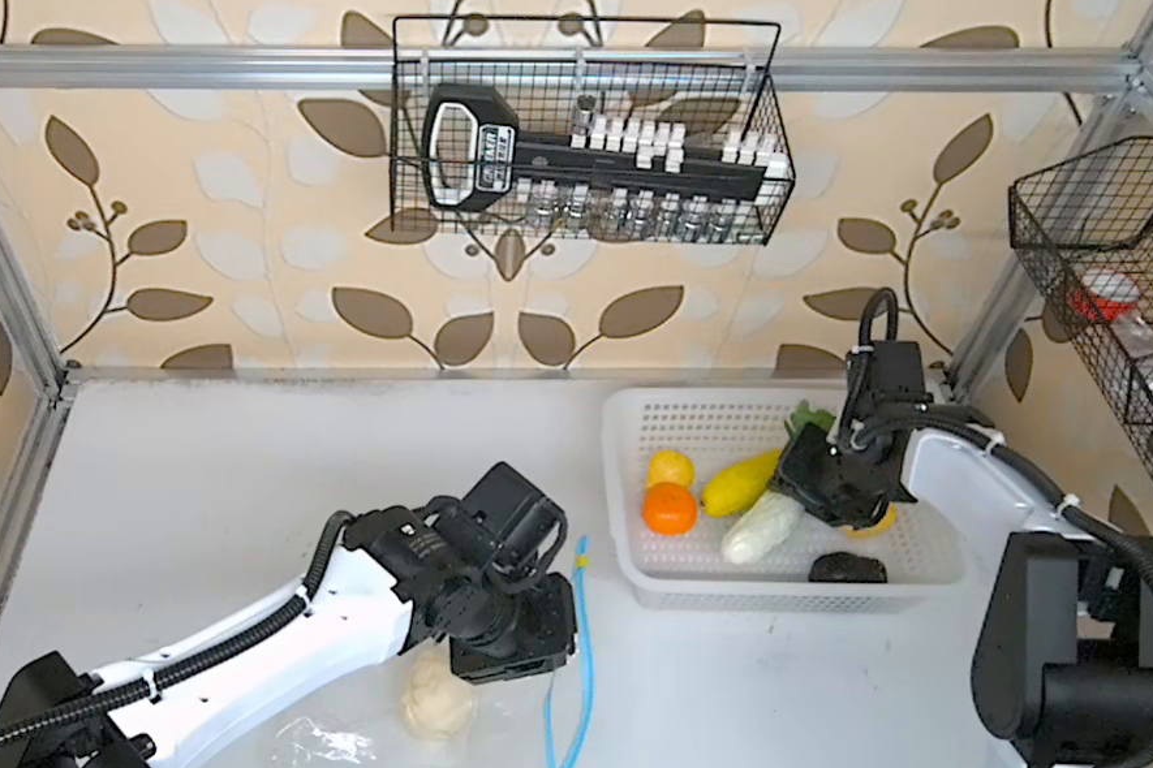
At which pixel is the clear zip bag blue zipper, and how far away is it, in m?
(422, 728), 0.893 m
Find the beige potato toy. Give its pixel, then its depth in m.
(438, 704), 0.884 m
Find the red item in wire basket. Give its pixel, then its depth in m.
(1098, 296), 0.823 m
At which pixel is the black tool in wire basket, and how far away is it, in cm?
(476, 155), 85.9 cm
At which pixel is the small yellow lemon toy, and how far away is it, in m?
(669, 466), 1.078 m
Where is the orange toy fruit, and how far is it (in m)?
(667, 508), 1.050 m
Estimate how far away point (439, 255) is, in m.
1.128
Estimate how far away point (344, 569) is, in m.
0.568
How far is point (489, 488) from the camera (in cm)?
64.8
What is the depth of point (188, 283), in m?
1.157
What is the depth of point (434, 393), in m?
1.224
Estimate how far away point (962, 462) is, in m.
0.679
